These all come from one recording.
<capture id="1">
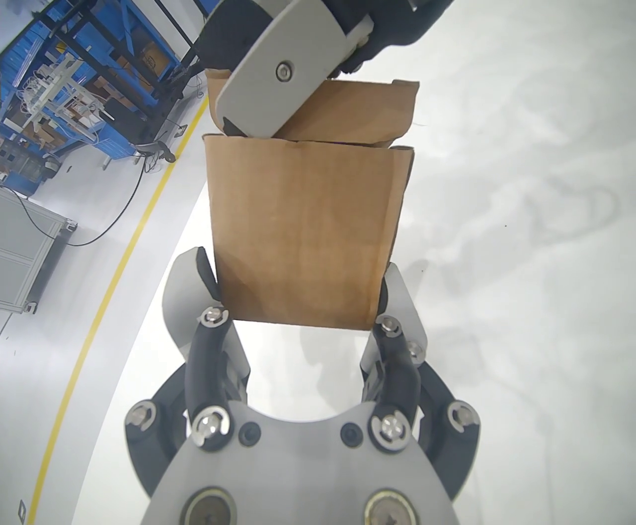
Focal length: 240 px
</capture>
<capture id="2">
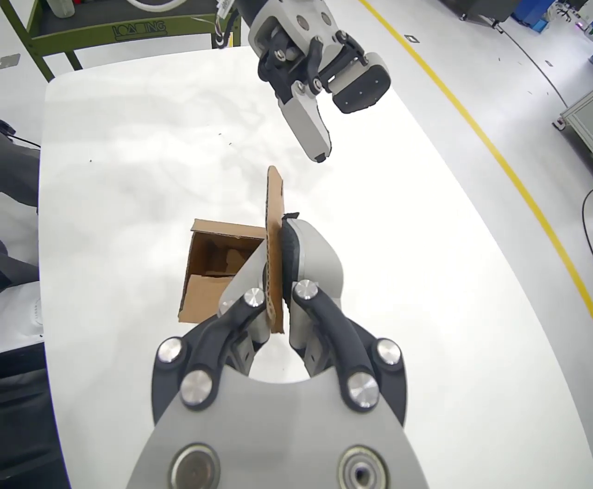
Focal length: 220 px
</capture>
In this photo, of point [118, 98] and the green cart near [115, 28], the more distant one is the green cart near [115, 28].
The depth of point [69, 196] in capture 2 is 27.5 cm.
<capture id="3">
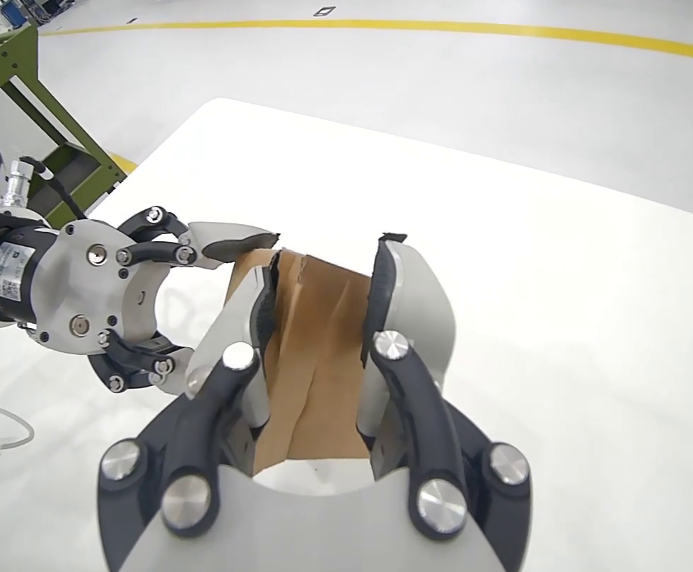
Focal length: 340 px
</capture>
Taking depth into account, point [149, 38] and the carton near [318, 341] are 382.1 cm apart.
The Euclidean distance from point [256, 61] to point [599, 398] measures 239.3 cm.
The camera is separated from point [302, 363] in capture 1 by 20.5 cm.
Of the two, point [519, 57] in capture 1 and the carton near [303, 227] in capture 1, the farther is point [519, 57] in capture 1.
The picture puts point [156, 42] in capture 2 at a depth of 133.9 cm.
